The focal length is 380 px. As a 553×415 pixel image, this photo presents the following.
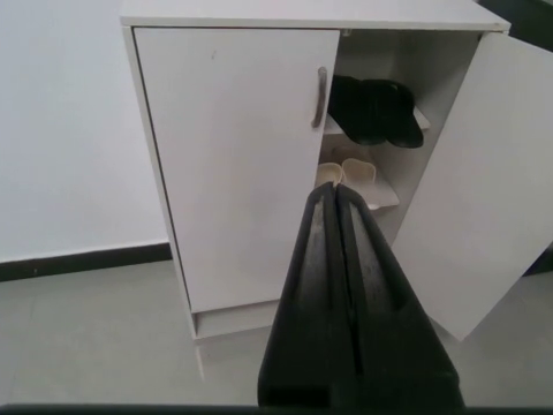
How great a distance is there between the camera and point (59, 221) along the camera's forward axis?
3.138ft

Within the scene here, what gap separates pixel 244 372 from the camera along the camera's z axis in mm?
916

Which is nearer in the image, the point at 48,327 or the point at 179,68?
the point at 179,68

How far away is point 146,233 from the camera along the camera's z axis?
1038 mm

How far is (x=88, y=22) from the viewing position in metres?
0.663

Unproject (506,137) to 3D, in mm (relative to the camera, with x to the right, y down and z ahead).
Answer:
(358, -109, 563)

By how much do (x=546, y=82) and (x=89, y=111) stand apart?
2.581ft

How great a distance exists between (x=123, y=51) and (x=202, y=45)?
33.5 cm

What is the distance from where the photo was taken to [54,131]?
788 millimetres

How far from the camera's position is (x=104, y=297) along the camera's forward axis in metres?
1.027

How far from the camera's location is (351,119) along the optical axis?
26.01 inches

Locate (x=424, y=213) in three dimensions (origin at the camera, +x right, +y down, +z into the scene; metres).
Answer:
(0.303, 0.012, 0.754)

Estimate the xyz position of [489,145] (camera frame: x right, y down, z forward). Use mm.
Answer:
(346, -101, 591)

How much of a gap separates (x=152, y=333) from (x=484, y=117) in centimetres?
88.0

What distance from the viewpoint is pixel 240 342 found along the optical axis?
3.177 feet

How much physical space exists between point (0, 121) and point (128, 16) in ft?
1.694

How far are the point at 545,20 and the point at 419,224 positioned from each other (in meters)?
0.422

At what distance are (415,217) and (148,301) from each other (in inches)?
28.27

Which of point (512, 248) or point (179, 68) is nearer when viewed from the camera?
point (179, 68)

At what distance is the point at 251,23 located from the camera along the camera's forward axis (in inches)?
17.02

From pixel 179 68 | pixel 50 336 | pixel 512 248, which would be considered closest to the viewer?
pixel 179 68

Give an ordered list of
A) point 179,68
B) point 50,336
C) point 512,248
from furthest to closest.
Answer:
point 50,336, point 512,248, point 179,68

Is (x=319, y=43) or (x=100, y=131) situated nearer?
(x=319, y=43)
